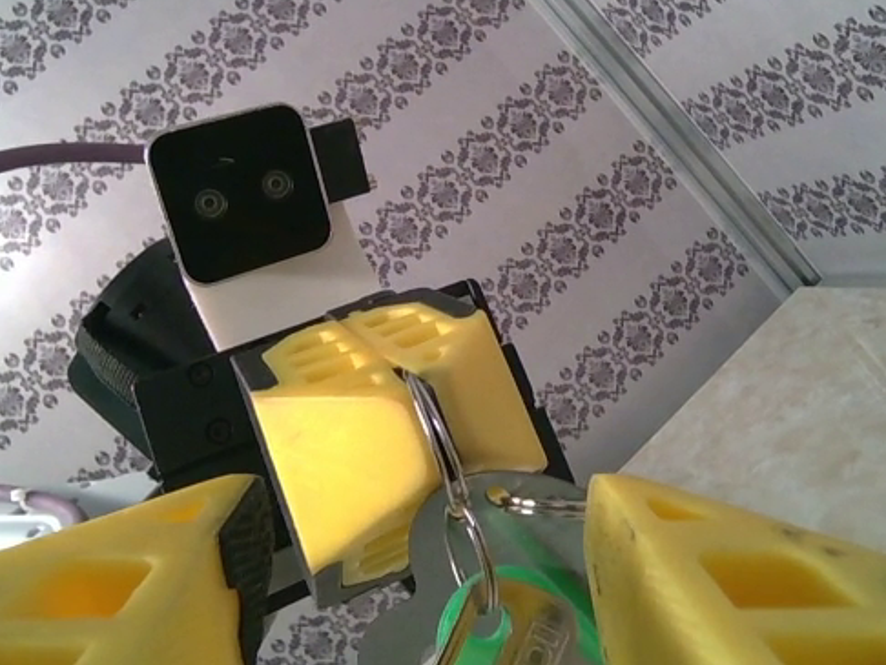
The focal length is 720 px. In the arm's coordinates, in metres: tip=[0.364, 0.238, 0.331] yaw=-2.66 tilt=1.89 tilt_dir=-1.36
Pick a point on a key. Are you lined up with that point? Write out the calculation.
Key: at (513, 620)
Spot straight below the gripper: below the picture
Error right in the picture ~ -0.006 m
Error up in the picture ~ 0.018 m
Picture right, in the arm's axes = (cos(yaw), sin(yaw)) = (cos(-2.66), sin(-2.66)) = (-0.886, -0.463)
Picture up, in the arm's axes = (-sin(yaw), cos(yaw)) = (0.463, -0.886)
Move = error right * picture right + error up * picture up = -0.006 * (-0.886, -0.463) + 0.018 * (0.463, -0.886) = (0.014, -0.013) m
New position = tip + move = (0.364, 0.238) + (0.014, -0.013) = (0.378, 0.225) m
Distance to move = sqrt(0.014**2 + (-0.013)**2) = 0.019 m
Lined up (within 0.02 m)? 0.019 < 0.02, so yes
